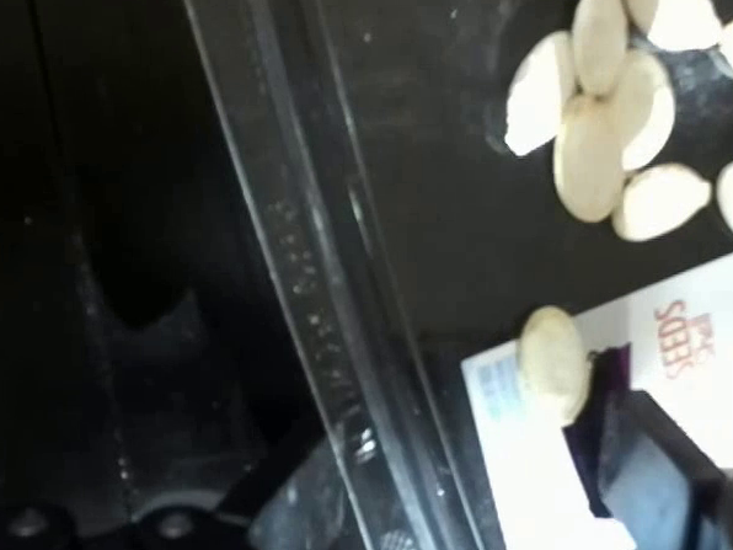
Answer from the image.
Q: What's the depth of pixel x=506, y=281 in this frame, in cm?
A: 17.4
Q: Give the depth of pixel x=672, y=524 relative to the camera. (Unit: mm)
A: 135
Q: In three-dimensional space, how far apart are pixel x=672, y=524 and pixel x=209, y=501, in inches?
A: 3.0
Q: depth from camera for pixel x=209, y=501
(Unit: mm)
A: 157
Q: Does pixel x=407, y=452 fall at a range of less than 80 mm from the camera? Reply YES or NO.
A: NO.
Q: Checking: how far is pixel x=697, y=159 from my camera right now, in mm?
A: 181
